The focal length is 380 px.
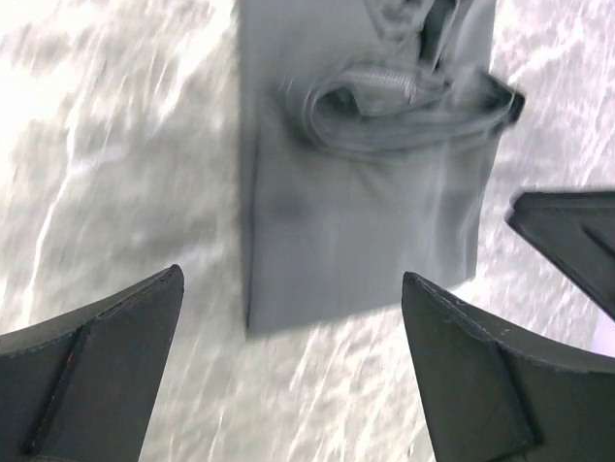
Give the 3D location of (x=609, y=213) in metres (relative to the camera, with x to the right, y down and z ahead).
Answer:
(0.147, -0.009, 0.183)

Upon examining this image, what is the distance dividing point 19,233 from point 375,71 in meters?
0.231

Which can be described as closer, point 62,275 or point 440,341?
point 440,341

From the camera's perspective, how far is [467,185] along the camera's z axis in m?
0.330

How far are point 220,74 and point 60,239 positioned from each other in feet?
0.392

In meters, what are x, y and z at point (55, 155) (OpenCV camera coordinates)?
(-0.119, -0.035, 0.177)

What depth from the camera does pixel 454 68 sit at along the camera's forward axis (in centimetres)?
28.5

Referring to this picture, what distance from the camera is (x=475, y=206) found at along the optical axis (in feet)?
1.140

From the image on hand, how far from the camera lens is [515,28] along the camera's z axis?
337 mm

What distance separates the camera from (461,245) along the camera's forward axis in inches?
14.22

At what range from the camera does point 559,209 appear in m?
0.194

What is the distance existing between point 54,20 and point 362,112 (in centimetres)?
16.4

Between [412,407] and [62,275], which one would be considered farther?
[412,407]

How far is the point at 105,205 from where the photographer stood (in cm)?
19.3

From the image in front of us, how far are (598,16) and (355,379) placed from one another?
457 mm

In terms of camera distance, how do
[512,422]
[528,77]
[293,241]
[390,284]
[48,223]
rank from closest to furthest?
[512,422]
[48,223]
[293,241]
[390,284]
[528,77]

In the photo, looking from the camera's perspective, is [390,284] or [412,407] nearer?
[390,284]

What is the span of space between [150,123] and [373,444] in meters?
0.336

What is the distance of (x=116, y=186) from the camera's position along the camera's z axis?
0.635 ft

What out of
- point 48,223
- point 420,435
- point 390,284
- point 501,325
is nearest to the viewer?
point 501,325

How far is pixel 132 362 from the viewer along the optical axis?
0.351 ft

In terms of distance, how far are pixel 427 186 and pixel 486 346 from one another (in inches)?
9.83

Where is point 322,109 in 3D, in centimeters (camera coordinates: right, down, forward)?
(0.9, -7.4, 23.2)
